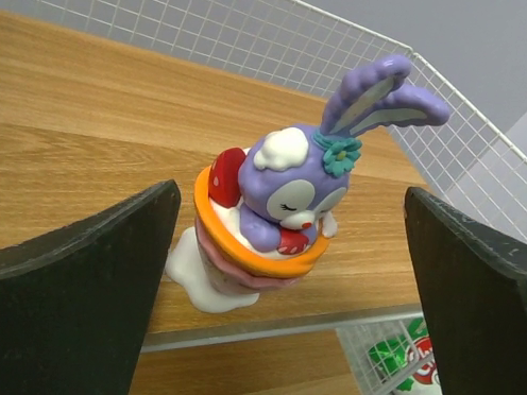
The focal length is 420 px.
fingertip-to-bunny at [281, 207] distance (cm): 3
